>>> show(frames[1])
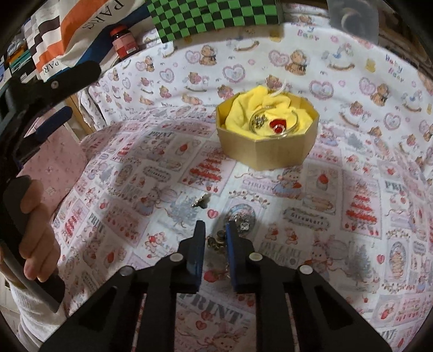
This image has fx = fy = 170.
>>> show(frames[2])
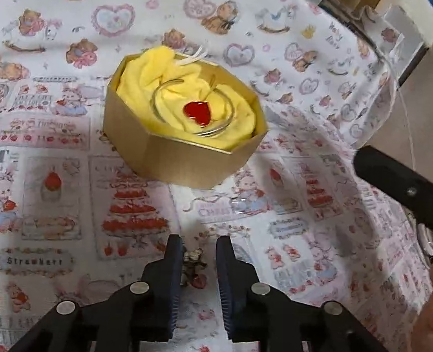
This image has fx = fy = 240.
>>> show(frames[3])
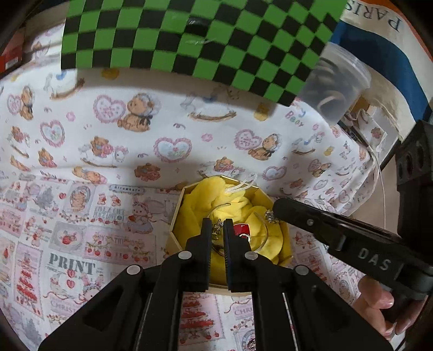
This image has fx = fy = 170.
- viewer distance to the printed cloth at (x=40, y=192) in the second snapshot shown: 0.11 m
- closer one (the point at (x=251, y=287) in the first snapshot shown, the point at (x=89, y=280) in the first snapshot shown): the point at (x=251, y=287) in the first snapshot shown
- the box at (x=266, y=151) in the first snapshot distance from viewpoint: 0.15 m
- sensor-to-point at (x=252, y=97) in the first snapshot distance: 0.20 m
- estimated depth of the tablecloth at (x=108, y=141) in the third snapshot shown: 0.13 m
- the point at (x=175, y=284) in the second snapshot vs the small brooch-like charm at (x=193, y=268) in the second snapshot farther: the small brooch-like charm at (x=193, y=268) in the second snapshot
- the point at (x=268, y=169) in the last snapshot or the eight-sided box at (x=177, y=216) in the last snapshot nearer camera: the eight-sided box at (x=177, y=216) in the last snapshot
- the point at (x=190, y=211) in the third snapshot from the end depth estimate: 0.16 m
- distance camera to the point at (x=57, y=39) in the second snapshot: 0.15 m
